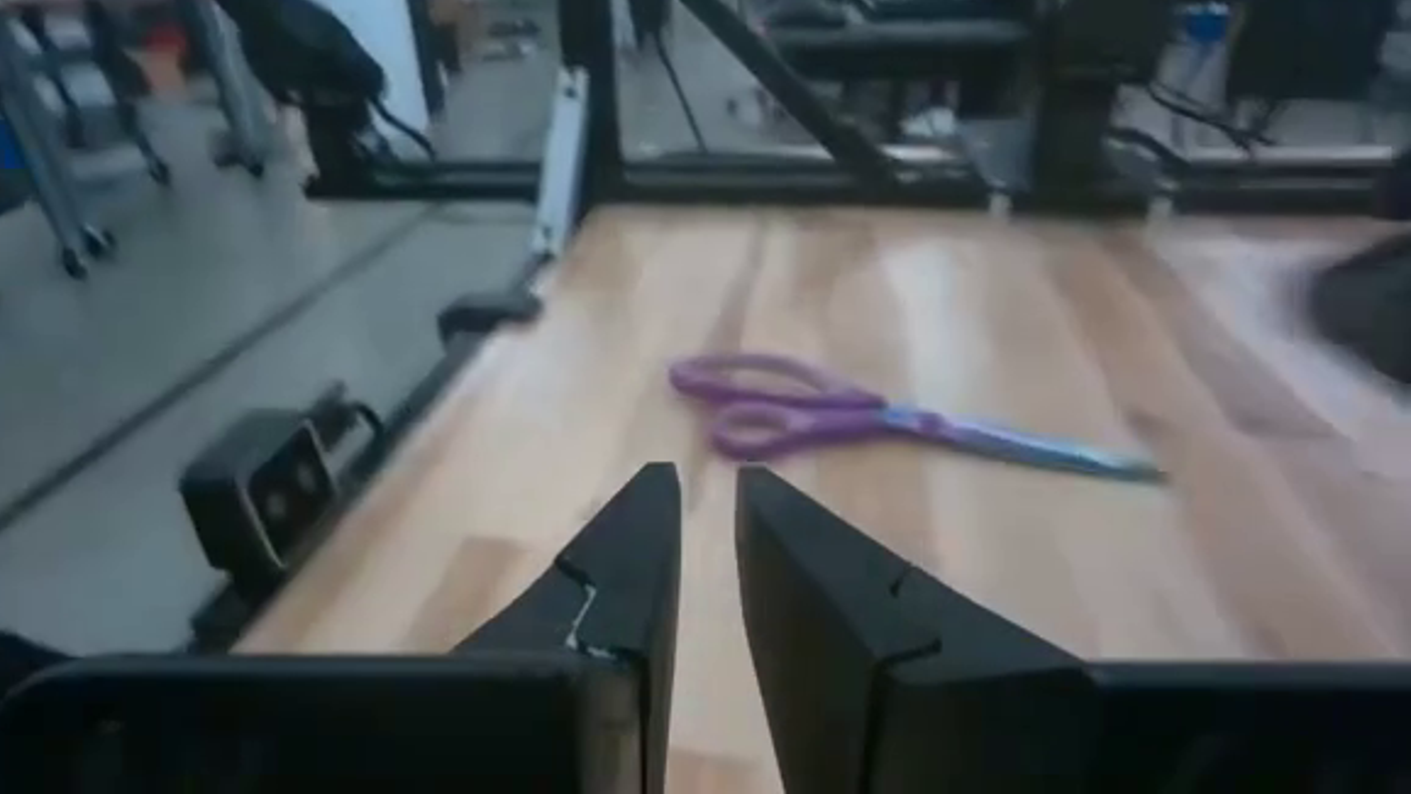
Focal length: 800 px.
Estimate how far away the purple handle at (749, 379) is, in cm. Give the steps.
True size ≈ 8.6 cm
Edge pixels: (669, 375), (850, 385)
Size in pixels = √((850 − 669)² + (385 − 375)²) = 181 px
Depth = focal length × true size / size in pixels = 800 × 8.6 / 181 = 38.0 cm
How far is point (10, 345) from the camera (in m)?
2.319
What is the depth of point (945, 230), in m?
0.564
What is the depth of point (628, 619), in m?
0.064
